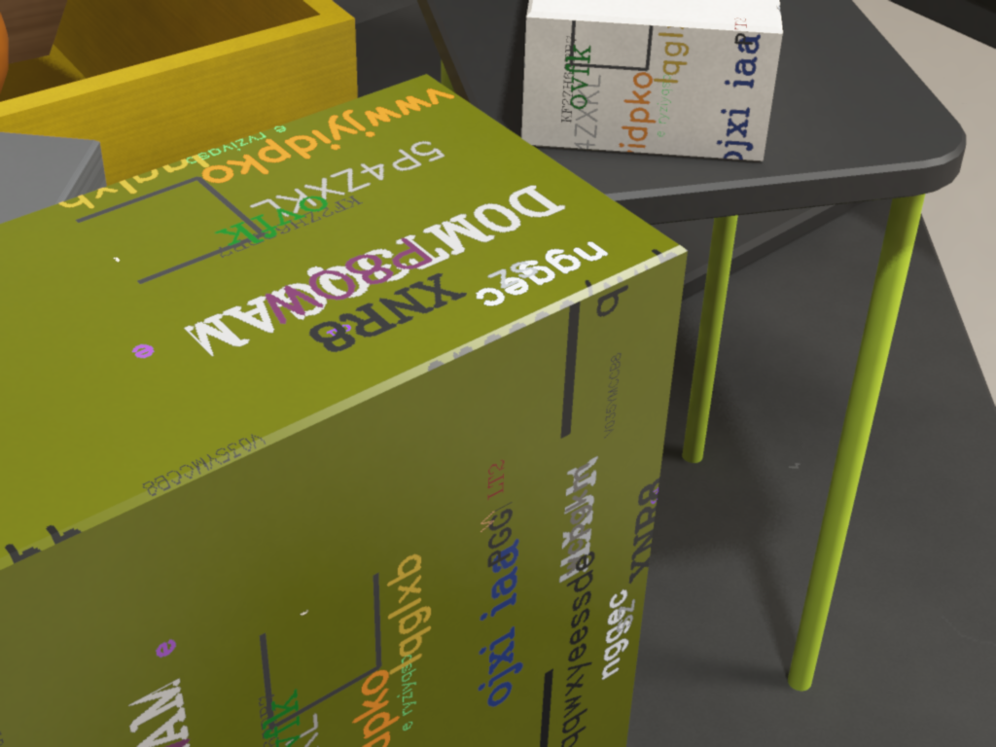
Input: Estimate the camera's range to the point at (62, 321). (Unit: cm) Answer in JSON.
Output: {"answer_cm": 19.8}
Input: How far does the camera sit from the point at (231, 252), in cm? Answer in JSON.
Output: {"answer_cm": 21.1}
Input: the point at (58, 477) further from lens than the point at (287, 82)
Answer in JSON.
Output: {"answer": false}
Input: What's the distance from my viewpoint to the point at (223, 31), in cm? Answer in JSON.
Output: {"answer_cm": 51.0}
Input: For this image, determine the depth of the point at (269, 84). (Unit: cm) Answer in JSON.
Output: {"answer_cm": 44.0}
